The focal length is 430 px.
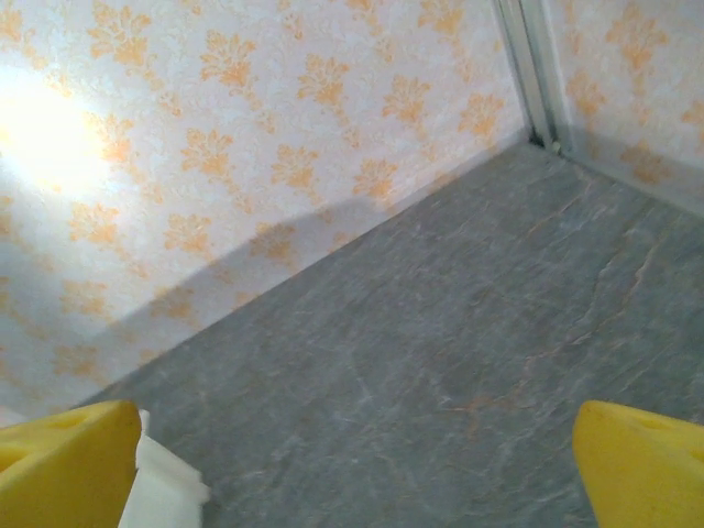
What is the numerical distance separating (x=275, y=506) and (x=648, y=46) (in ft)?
1.447

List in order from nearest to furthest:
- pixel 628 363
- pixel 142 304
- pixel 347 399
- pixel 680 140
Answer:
pixel 628 363, pixel 347 399, pixel 680 140, pixel 142 304

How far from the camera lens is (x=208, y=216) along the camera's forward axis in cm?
47.8

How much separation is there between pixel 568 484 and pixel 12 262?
53.7 centimetres

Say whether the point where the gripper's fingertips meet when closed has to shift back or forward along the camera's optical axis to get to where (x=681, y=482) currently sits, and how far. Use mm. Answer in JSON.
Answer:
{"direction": "back", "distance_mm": 29}

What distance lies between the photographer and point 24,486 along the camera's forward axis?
0.063 metres

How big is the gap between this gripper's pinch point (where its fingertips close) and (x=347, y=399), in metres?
0.251

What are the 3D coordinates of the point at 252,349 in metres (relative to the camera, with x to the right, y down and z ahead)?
(-0.106, 0.090, 0.436)

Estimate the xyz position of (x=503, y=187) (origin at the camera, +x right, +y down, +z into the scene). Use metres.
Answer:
(0.151, -0.075, 0.442)

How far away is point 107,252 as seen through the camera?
1.537 ft

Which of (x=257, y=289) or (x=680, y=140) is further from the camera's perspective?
(x=257, y=289)

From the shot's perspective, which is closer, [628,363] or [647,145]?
[628,363]

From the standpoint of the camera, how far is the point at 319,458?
0.306m

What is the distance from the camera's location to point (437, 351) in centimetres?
32.8

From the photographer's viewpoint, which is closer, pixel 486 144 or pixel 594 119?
pixel 594 119

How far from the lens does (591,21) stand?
1.221 feet

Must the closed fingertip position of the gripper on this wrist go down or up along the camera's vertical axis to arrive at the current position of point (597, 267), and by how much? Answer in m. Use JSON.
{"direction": "up", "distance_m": 0.030}

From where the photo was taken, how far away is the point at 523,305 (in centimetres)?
32.2

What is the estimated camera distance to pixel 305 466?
30.6cm

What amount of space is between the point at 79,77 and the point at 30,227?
164mm

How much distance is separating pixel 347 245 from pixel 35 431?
43.0cm

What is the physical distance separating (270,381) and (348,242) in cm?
20.9

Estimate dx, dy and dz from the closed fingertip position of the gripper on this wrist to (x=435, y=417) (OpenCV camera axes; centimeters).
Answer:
(5.2, 7.0, 19.5)

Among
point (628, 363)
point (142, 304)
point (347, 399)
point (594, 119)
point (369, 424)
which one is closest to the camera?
point (628, 363)

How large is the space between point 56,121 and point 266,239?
0.232m

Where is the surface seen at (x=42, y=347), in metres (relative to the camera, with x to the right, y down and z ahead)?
(-0.370, 0.102, 0.501)

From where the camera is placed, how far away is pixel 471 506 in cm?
23.8
